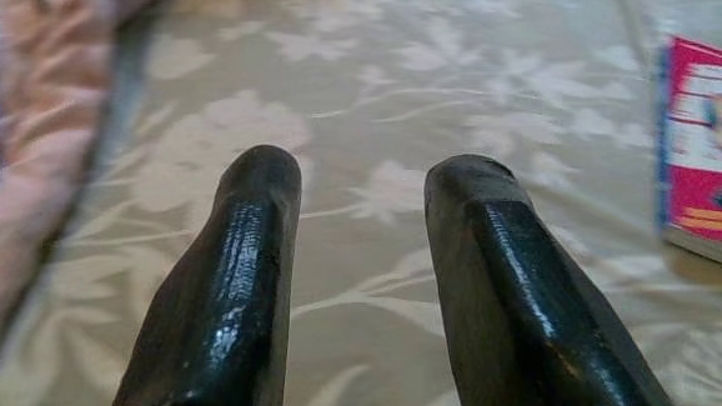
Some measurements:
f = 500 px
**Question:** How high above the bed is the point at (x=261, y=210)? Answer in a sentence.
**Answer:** Its height is 16.9 cm.

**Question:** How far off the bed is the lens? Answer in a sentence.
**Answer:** It's 23.1 cm up.

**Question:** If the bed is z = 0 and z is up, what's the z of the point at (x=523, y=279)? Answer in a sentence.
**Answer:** It's 17.4 cm up.

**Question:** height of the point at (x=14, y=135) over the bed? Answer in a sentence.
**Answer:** Its height is 2.4 cm.

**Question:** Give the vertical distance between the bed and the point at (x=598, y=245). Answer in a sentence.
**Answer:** It's 0.0 cm up.

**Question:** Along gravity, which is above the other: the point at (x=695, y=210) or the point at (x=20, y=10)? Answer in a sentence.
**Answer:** It's the point at (x=20, y=10).

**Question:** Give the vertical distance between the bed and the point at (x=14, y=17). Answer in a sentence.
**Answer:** Its height is 4.9 cm.

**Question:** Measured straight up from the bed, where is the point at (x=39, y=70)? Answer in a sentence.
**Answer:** Its height is 3.7 cm.

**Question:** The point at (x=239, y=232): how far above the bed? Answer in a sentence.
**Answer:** It's 17.1 cm up.

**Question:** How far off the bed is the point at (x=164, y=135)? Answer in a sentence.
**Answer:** It's 0.0 cm up.

